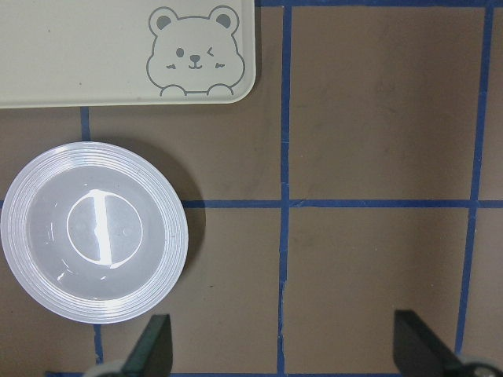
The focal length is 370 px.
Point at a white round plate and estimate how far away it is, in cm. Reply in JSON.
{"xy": [95, 236], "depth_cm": 45.9}
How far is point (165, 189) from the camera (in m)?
0.425
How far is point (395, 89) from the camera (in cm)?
43.8
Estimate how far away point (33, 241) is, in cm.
44.3
